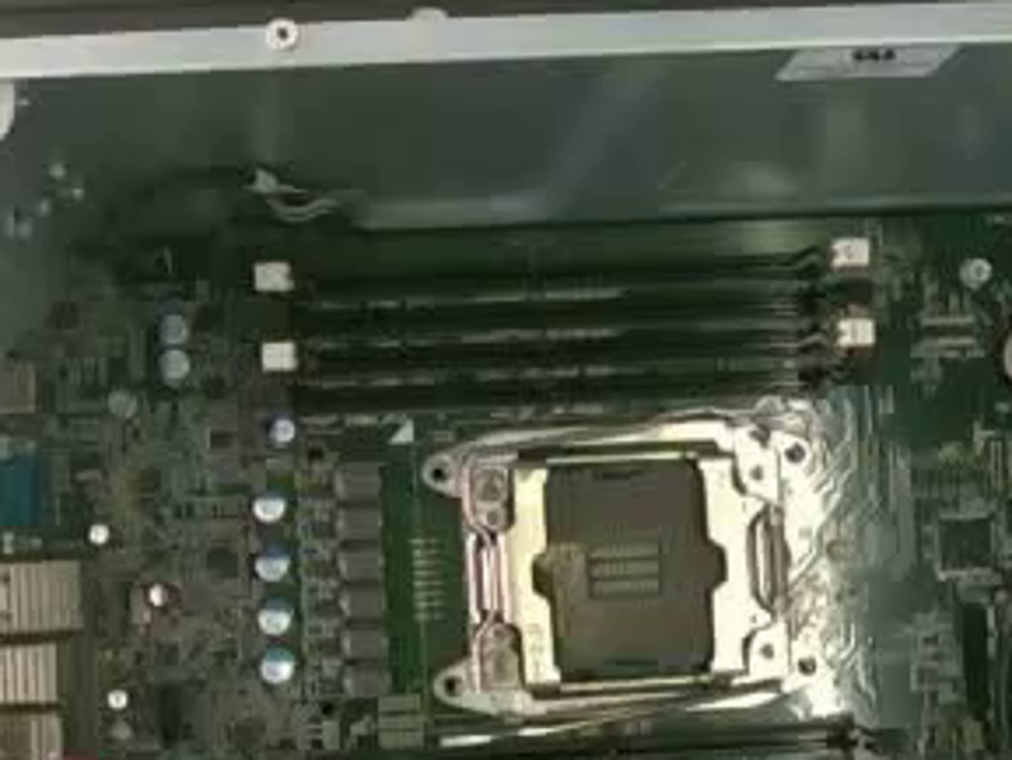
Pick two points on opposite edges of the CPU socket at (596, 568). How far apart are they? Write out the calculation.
Real size: about 8.4 cm
Endpoints: (468, 575), (790, 559)
Size in pixels = sqrt((790 - 468)^2 + (575 - 559)^2) = 322 px
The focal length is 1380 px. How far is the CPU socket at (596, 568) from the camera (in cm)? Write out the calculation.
Distance from the camera = focal length * real size / size in pixels = 1380 * 8.4 / 322 = 36.0 cm
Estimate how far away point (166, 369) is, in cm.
35.6
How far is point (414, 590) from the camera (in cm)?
36.0
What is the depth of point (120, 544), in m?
0.358
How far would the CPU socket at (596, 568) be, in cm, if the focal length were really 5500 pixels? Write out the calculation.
Distance from the camera = focal length * real size / size in pixels = 5500 * 8.4 / 322 = 143.5 cm
